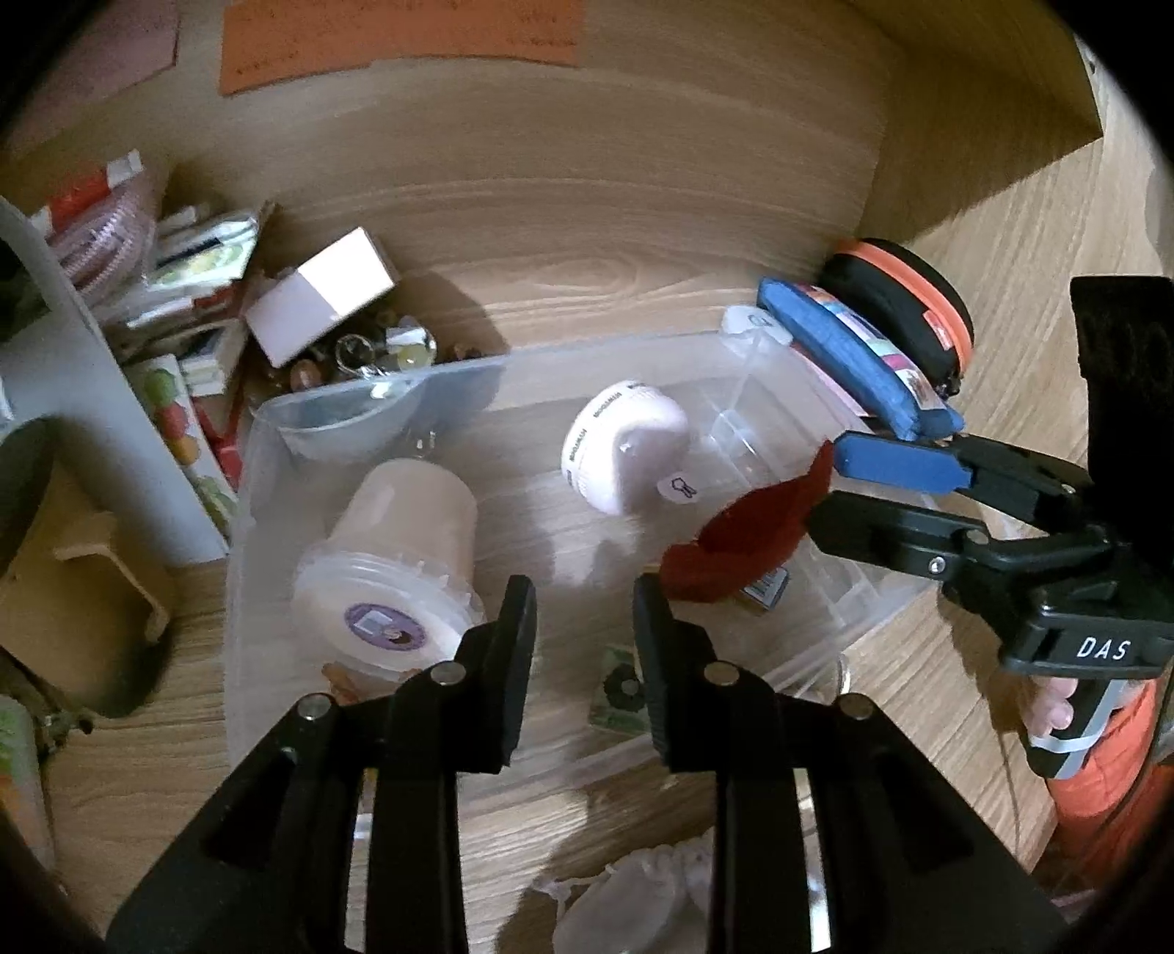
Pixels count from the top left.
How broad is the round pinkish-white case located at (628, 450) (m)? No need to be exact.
About 0.06 metres.

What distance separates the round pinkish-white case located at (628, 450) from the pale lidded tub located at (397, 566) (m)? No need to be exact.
About 0.11 metres.

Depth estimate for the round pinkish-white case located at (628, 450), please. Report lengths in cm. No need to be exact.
About 19 centimetres.

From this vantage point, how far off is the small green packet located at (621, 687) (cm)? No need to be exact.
About 16 centimetres.

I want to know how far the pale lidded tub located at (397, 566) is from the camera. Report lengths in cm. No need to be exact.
About 12 centimetres.

